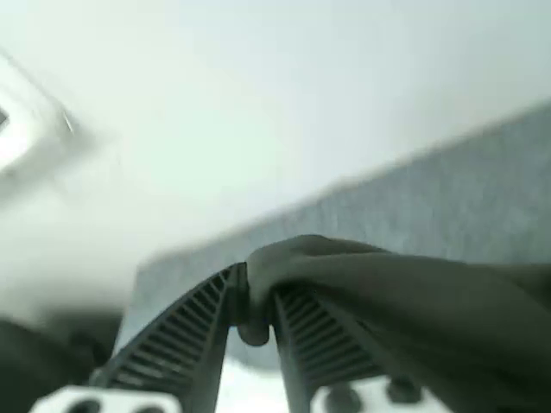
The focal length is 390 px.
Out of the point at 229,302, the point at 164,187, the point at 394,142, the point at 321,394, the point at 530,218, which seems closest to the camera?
the point at 321,394

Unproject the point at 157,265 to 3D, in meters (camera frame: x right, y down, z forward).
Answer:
(-0.197, 0.099, 0.653)

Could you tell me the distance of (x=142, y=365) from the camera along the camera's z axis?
8.5 centimetres

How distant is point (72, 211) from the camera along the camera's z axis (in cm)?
58.3

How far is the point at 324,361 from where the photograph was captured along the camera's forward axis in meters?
0.087

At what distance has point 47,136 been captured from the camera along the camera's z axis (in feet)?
1.572

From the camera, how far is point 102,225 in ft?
1.988

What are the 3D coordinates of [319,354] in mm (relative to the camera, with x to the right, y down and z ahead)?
(10, 34, 89)

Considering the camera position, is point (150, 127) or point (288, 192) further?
point (288, 192)

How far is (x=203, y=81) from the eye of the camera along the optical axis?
0.434 m

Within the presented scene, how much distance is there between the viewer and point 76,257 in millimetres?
660

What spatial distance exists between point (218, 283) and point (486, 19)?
1.359 feet

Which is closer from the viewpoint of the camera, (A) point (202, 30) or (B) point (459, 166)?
(A) point (202, 30)

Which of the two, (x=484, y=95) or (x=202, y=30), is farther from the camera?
(x=484, y=95)

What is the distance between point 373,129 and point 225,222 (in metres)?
0.259

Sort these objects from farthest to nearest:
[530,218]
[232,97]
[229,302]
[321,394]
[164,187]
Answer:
1. [164,187]
2. [232,97]
3. [530,218]
4. [229,302]
5. [321,394]

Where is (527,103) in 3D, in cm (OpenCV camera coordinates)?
(29.7, -12.2, 46.3)

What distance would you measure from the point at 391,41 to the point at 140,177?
35.7 centimetres

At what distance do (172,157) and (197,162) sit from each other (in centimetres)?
3.3

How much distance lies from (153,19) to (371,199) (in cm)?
32.2

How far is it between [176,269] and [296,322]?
55.1cm

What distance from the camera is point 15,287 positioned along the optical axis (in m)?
0.721

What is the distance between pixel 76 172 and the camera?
52.8 cm
